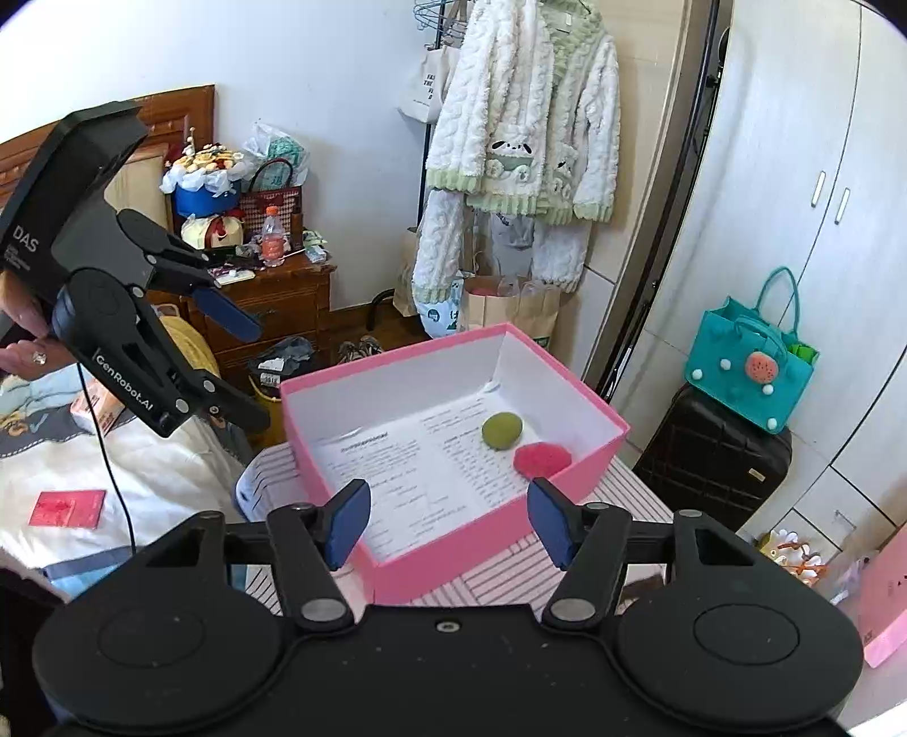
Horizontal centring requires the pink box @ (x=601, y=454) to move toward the left.
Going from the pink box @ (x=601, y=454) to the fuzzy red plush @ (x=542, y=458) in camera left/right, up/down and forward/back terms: 0.044 m to the left, 0.013 m down and 0.069 m forward.
